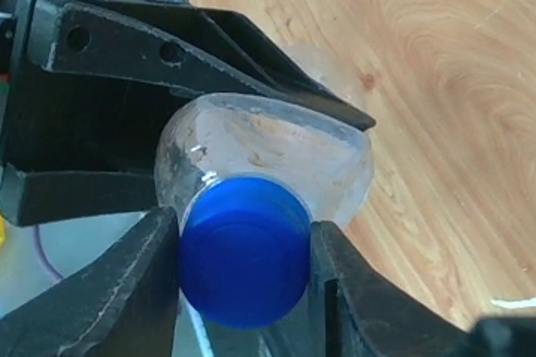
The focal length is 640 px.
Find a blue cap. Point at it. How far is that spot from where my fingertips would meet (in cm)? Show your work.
Where the fingertips would meet: at (244, 226), depth ≈ 14.9 cm
Blue cap: at (247, 227), depth ≈ 13.4 cm
Forward = object depth - fingertip depth = 13.4 - 14.9 = -1.5 cm
Right of the fingertips ≈ 0.1 cm
Down from the fingertips ≈ -0.1 cm
Straight-line distance = sqrt(forward^2 + right^2 + down^2) = sqrt((-1.5)^2 + 0.1^2 + (-0.1)^2) = 1.5 cm
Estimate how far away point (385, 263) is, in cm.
44.2
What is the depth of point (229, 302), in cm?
13.7
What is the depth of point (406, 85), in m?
0.477
